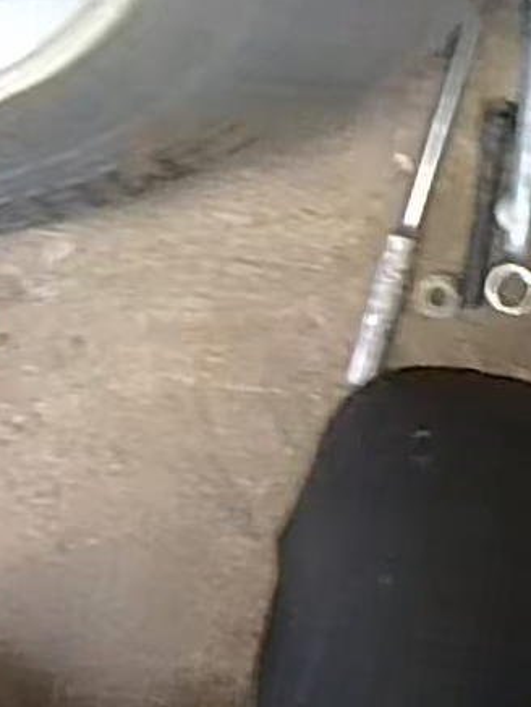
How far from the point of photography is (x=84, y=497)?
2.631 ft

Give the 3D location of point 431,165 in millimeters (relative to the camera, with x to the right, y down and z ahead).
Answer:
(107, -118, 752)

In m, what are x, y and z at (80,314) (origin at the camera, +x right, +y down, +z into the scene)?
(-0.127, -0.025, 0.809)

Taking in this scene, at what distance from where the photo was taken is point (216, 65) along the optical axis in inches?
20.88

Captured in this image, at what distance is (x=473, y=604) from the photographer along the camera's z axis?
0.43m

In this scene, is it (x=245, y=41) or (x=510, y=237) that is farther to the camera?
(x=510, y=237)

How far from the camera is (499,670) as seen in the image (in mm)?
424

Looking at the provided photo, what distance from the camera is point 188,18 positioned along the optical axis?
0.50 m

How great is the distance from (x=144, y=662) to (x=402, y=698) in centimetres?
39.4

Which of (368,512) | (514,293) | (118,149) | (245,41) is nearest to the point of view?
(368,512)

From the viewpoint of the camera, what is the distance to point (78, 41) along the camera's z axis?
20.95 inches

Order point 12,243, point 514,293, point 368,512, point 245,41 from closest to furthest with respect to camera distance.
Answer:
point 368,512 < point 245,41 < point 514,293 < point 12,243

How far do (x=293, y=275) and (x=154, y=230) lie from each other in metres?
0.10

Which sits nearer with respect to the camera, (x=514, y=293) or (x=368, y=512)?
(x=368, y=512)

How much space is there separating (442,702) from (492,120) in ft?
1.43

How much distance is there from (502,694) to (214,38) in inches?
11.73

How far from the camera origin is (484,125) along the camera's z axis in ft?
2.46

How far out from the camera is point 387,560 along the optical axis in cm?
43.2

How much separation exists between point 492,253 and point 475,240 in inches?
0.57

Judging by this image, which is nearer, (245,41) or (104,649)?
(245,41)

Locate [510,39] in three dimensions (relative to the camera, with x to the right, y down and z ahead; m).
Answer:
(0.157, -0.197, 0.760)

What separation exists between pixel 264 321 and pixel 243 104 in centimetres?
24.8

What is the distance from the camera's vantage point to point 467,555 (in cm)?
43.6
